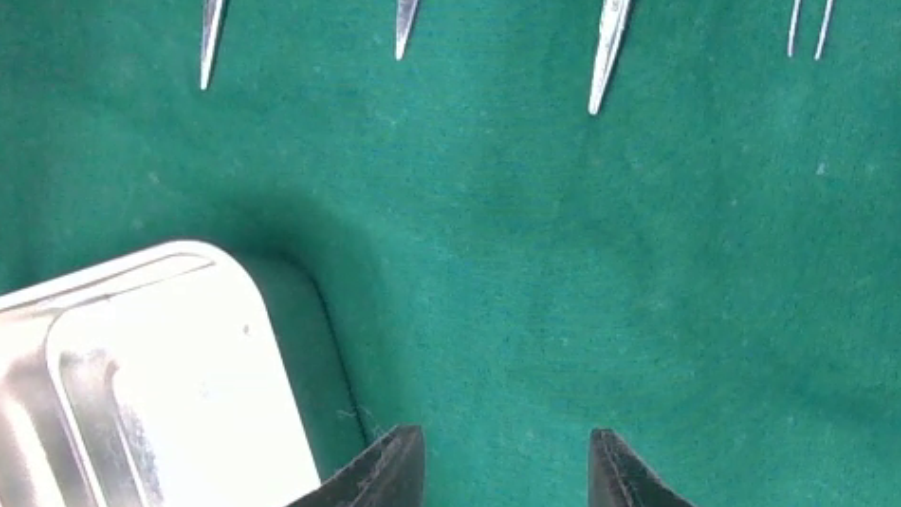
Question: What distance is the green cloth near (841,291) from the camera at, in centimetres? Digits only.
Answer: 22.7

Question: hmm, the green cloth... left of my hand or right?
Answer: right

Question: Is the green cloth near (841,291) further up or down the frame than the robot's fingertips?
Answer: up

